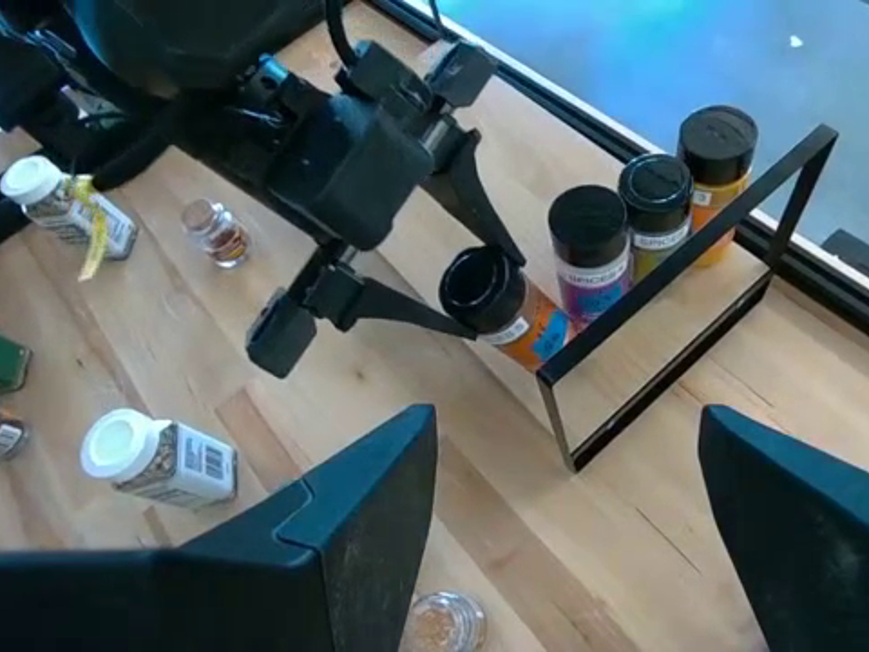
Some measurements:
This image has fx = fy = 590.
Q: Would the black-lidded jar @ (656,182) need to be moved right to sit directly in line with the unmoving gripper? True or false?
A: False
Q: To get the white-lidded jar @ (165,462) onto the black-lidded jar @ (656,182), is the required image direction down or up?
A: up
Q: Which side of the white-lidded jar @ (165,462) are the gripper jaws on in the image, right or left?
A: right
